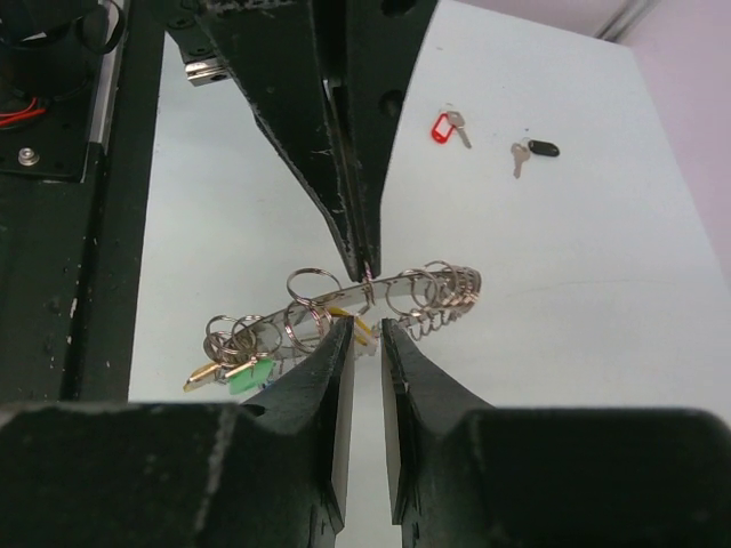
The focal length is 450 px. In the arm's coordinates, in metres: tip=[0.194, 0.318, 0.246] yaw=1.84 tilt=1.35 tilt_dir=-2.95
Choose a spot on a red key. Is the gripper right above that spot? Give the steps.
Red key: at (439, 128)
Going straight down, the gripper lands at: (274, 422)
Gap right in the picture ≈ 0.158 m
Gap up in the picture ≈ 0.336 m
Picture right, in the arm's axes = (cos(yaw), sin(yaw)) = (cos(1.84), sin(1.84)) = (-0.266, 0.964)
Picture up, in the arm's axes = (-sin(yaw), cos(yaw)) = (-0.964, -0.266)
Move = gap right × picture right + gap up × picture up = 0.158 × (-0.266, 0.964) + 0.336 × (-0.964, -0.266) = (-0.366, 0.063) m
Target = tip + move = (0.194, 0.318) + (-0.366, 0.063) = (-0.172, 0.381) m
Distance to move = √((-0.366)² + 0.063²) = 0.371 m
Lined up (within 0.02 m)? 0.371 ≥ 0.02, so no
